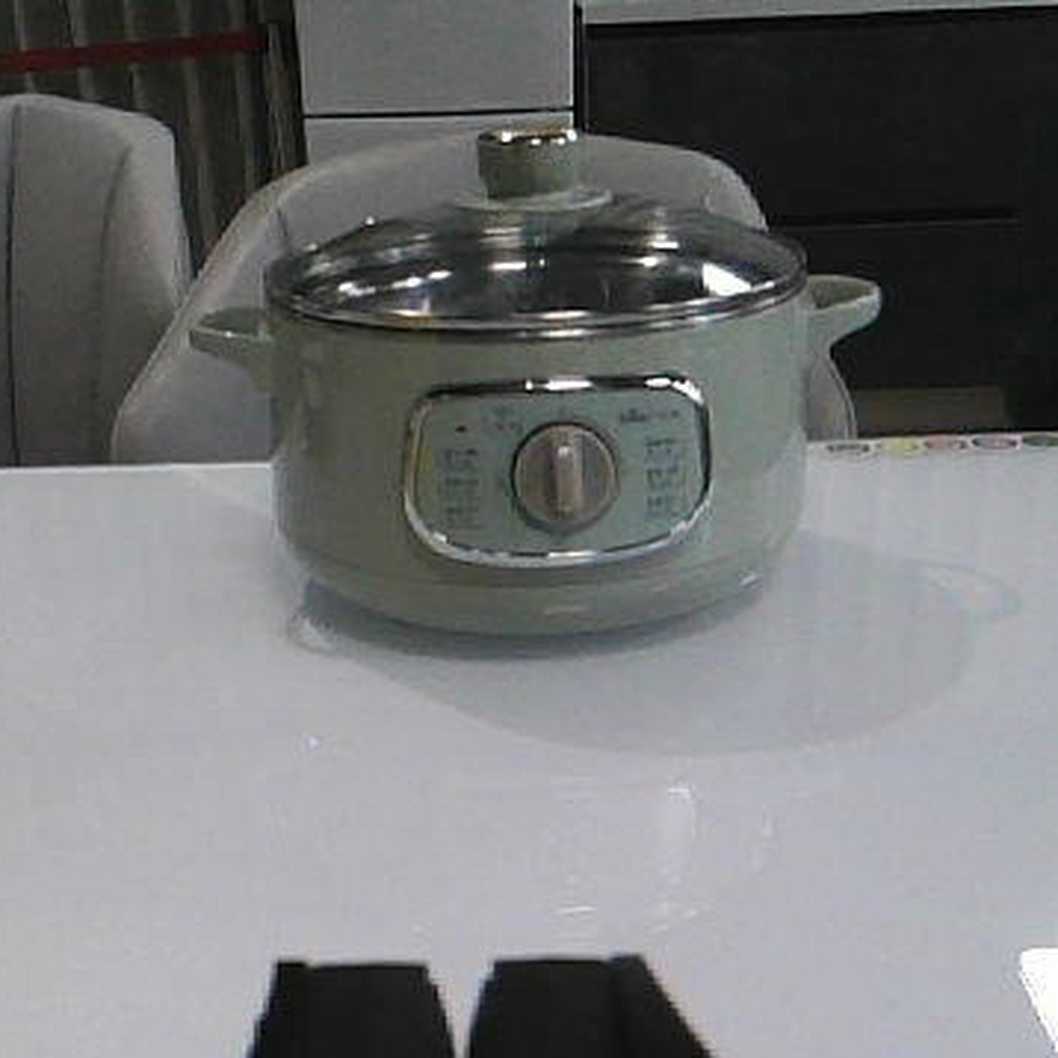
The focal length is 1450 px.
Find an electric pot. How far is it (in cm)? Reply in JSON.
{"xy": [536, 382], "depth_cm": 55.4}
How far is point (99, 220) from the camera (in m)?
1.457
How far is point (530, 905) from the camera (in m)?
0.446
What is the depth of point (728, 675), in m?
0.597
